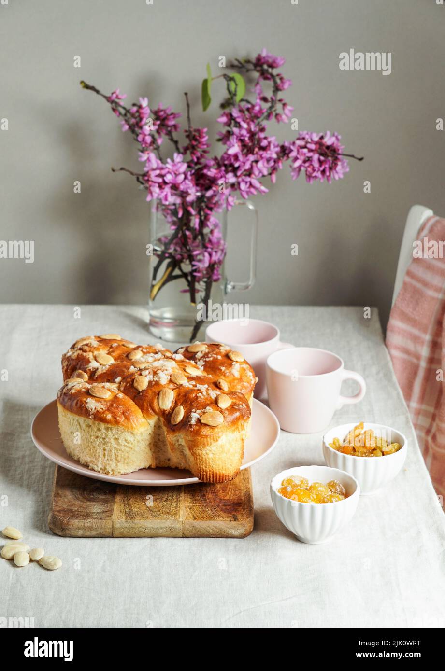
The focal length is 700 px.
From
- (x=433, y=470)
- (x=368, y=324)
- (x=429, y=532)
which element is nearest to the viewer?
(x=429, y=532)

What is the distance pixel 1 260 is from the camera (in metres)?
1.69

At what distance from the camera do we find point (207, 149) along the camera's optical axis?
1522 millimetres

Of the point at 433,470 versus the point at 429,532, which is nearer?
the point at 429,532

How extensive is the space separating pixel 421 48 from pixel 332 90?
21 centimetres

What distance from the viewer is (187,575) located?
29.7 inches

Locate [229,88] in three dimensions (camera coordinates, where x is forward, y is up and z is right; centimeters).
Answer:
(145, 51, 1)

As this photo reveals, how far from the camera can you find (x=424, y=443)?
4.32 feet

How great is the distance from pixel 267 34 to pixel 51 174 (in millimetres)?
575

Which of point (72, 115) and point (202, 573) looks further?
point (72, 115)

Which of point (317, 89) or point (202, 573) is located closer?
point (202, 573)

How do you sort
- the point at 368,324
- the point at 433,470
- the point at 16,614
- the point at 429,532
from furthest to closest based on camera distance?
the point at 368,324
the point at 433,470
the point at 429,532
the point at 16,614

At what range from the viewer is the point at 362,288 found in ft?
5.64

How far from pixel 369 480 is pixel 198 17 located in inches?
43.3

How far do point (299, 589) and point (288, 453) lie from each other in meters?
0.29

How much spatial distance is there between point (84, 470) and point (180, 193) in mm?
608

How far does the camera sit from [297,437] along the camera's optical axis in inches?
41.4

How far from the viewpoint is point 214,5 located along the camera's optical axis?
4.94 feet

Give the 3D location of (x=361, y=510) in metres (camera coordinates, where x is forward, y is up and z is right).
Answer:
(0.88, -0.22, 0.17)

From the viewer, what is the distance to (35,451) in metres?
1.00

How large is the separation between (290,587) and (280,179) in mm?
1085

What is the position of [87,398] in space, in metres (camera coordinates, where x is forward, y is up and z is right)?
(0.85, -0.08, -0.16)

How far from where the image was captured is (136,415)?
2.77 ft
